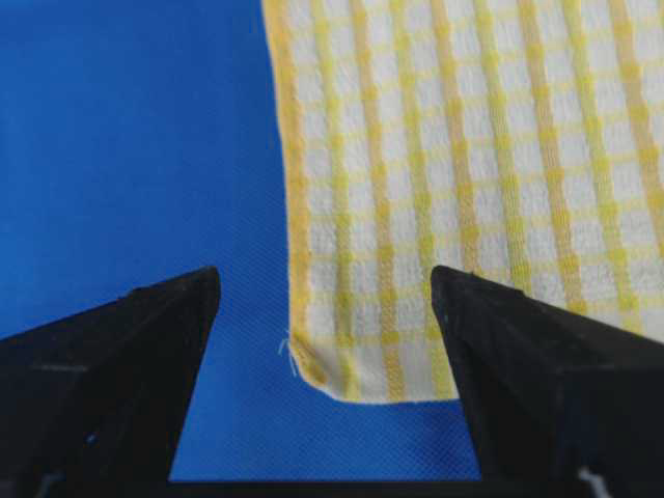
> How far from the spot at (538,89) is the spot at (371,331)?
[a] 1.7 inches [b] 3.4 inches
[b]
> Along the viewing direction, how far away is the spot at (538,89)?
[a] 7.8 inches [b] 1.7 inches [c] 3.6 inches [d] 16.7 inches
[a]
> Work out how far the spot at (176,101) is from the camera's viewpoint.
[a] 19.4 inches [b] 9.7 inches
[b]
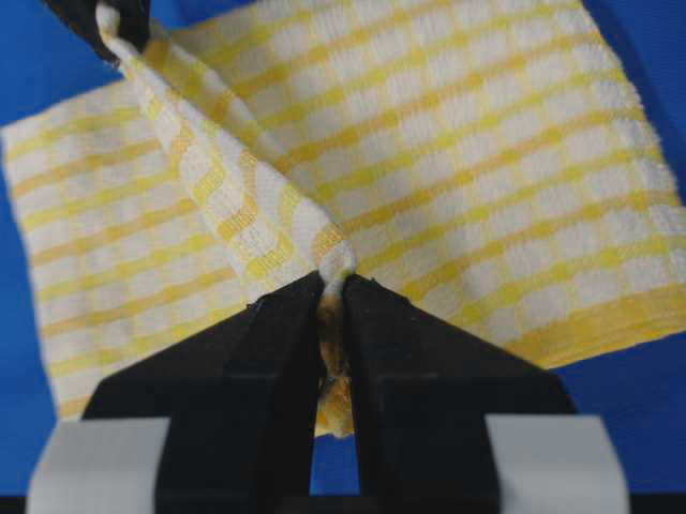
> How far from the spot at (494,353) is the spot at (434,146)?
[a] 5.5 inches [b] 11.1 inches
[a]
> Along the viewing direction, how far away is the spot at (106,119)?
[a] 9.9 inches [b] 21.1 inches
[a]
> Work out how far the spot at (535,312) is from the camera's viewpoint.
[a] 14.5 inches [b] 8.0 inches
[b]
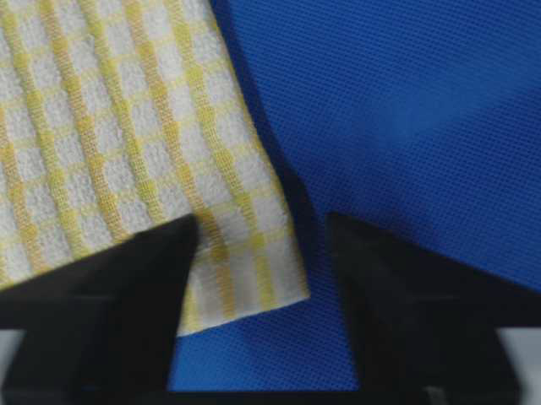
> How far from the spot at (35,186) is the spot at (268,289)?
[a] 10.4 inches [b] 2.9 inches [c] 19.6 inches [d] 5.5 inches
[b]
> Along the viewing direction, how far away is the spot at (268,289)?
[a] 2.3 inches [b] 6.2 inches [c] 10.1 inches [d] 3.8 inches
[b]
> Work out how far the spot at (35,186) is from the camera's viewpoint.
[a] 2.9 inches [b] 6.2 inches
[b]
